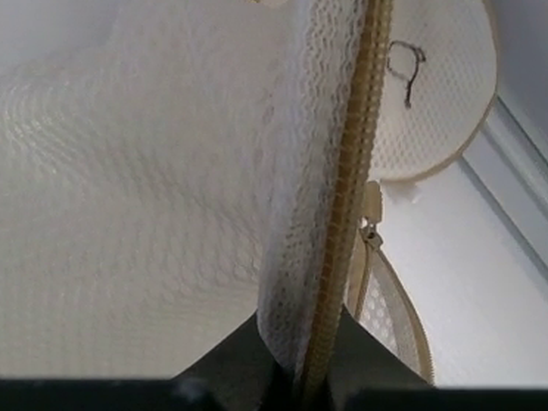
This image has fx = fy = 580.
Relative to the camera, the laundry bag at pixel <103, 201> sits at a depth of 26.6 cm.
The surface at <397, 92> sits 33.6 cm from the camera.
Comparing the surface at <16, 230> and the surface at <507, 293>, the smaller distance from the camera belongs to the surface at <16, 230>.
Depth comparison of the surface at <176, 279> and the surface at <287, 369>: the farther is the surface at <176, 279>.
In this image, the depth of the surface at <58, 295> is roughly 27.2 cm.
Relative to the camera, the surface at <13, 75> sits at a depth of 31.4 cm.
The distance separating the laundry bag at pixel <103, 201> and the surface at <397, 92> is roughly 17.7 cm.
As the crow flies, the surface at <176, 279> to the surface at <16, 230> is 8.7 cm.
